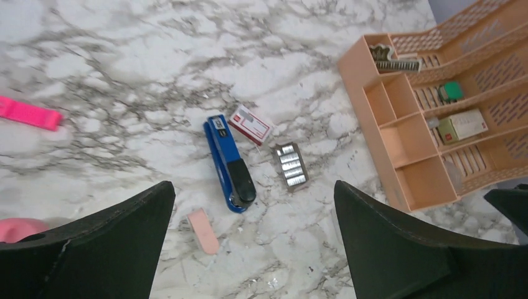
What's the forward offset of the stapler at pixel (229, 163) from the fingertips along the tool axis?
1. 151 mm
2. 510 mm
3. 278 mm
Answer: 1.
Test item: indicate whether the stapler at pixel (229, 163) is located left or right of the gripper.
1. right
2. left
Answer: 2.
